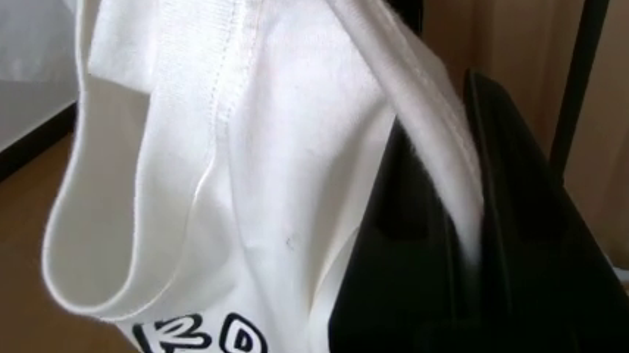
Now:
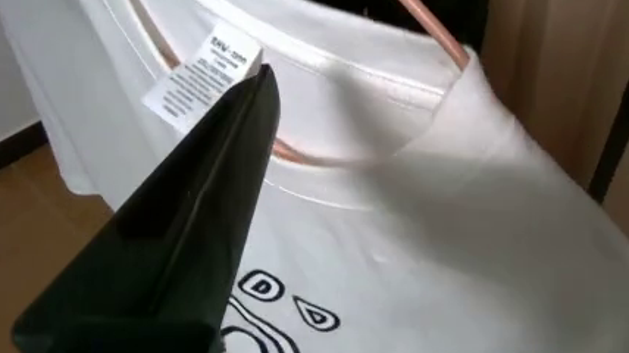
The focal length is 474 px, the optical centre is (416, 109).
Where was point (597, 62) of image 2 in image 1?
[548, 42]
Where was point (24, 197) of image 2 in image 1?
out of view
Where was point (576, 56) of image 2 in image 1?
[527, 38]
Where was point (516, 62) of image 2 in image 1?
[470, 50]
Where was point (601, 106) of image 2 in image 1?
[557, 85]
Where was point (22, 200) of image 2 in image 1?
out of view
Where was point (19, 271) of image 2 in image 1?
out of view
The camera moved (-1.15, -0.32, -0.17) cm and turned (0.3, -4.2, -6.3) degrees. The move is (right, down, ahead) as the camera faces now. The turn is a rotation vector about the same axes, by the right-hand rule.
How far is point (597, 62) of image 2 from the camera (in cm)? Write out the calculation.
In image 1: (548, 42)
Lens distortion: small
With the camera's turn undone = (548, 42) rotated by (-0.3, 4.2, 6.3) degrees = (593, 60)
Shift in x = 593 - 597 = -4 px, too small to triangulate
Depth ≈ 97.3 cm
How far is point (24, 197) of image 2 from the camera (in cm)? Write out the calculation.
In image 1: out of view, so can't triangulate
Depth ≈ 154.8 cm
